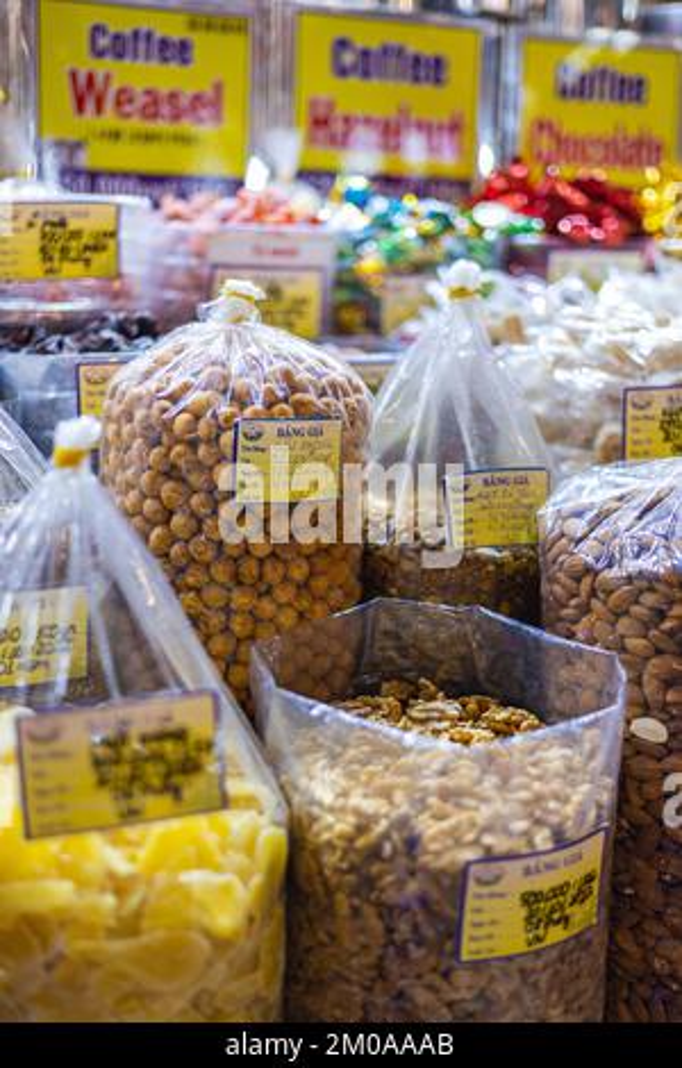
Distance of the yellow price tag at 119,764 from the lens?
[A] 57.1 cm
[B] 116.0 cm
B
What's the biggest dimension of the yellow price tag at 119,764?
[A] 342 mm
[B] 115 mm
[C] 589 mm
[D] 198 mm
B
